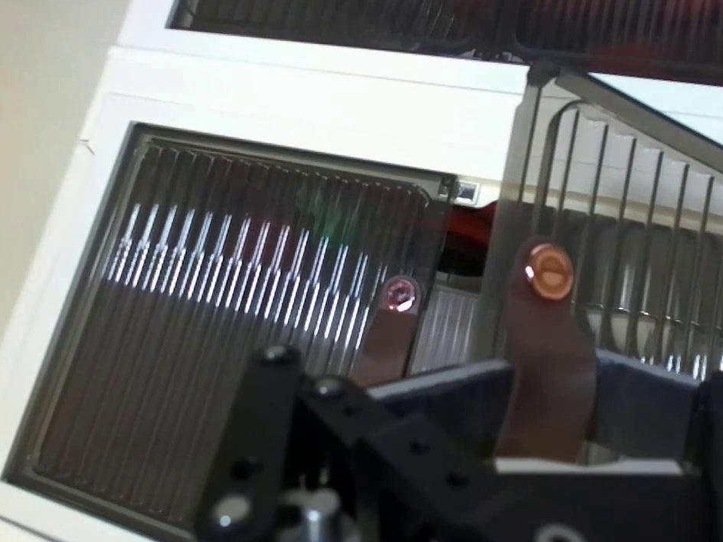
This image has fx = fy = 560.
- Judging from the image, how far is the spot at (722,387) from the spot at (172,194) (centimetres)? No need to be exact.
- A straight line from the spot at (722,387) to the spot at (172,194) would be 28 cm long.
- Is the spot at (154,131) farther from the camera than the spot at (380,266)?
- Yes.
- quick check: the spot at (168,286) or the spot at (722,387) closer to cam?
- For the spot at (168,286) versus the spot at (722,387), closer to the camera is the spot at (722,387).
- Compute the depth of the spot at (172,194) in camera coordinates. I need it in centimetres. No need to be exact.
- The distance between the lens and the spot at (172,194) is 32 cm.
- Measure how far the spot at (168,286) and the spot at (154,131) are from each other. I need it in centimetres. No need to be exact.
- The spot at (154,131) lies at a distance from the spot at (168,286) of about 9 cm.
